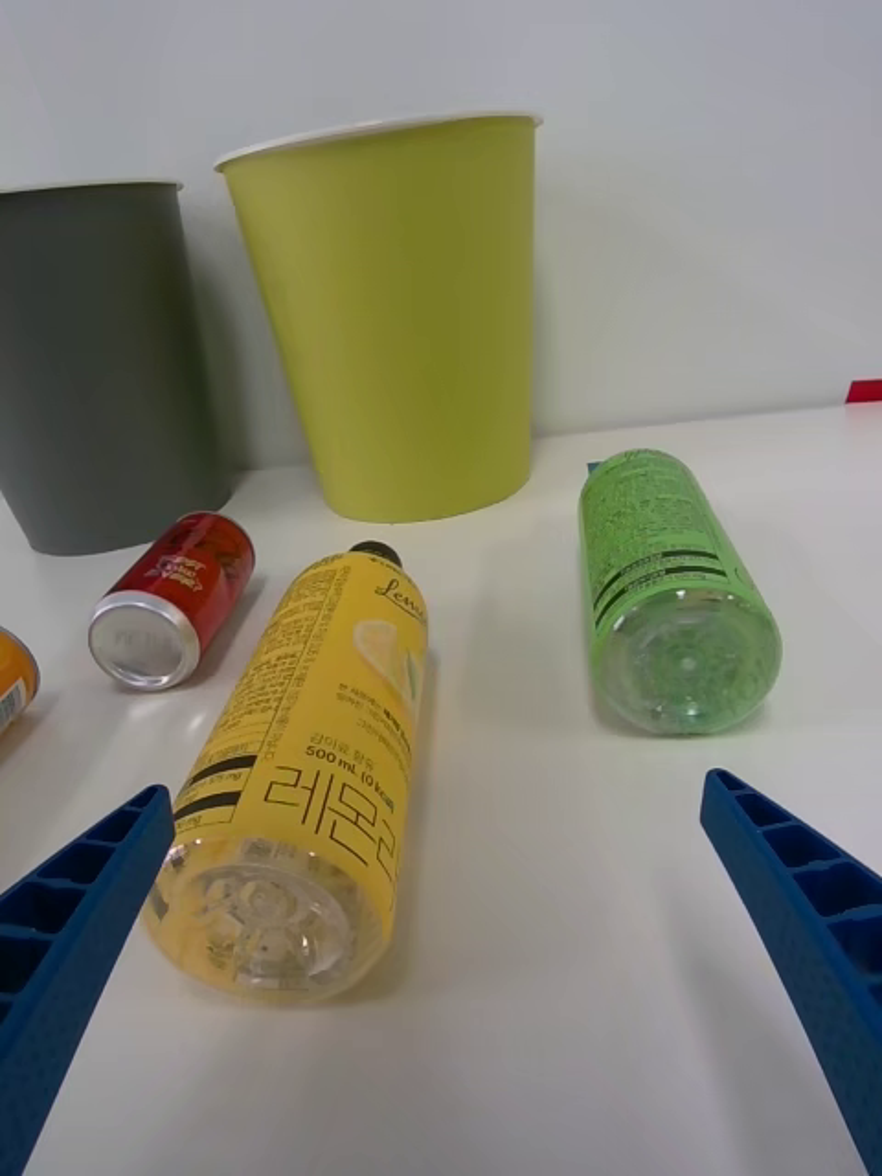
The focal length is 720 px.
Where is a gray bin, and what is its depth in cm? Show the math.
Position in the image: (103, 359)
Opposite edges: (92, 184), (124, 548)
Apparent size = sqrt((124 - 92)^2 + (548 - 184)^2) = 365 px
Physical size: about 23.4 cm
Depth = focal length * physical size / apparent size = 720 * 23.4 / 365 = 46.2 cm
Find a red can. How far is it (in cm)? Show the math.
Position in the image: (173, 599)
Opposite edges: (128, 571), (219, 631)
Apparent size = sqrt((219 - 128)^2 + (631 - 571)^2) = 109 px
Physical size: about 5.1 cm
Depth = focal length * physical size / apparent size = 720 * 5.1 / 109 = 33.7 cm
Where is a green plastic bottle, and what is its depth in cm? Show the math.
Position in the image: (669, 588)
Opposite edges: (585, 600), (754, 585)
Apparent size = sqrt((754 - 585)^2 + (600 - 585)^2) = 170 px
Physical size: about 6.1 cm
Depth = focal length * physical size / apparent size = 720 * 6.1 / 170 = 25.8 cm
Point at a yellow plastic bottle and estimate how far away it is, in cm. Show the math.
Position in the image: (309, 763)
Opposite edges: (207, 742), (409, 799)
Apparent size = sqrt((409 - 207)^2 + (799 - 742)^2) = 210 px
Physical size: about 5.9 cm
Depth = focal length * physical size / apparent size = 720 * 5.9 / 210 = 20.2 cm
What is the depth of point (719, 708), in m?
0.256
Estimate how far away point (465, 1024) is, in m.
0.181
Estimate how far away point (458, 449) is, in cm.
47.4
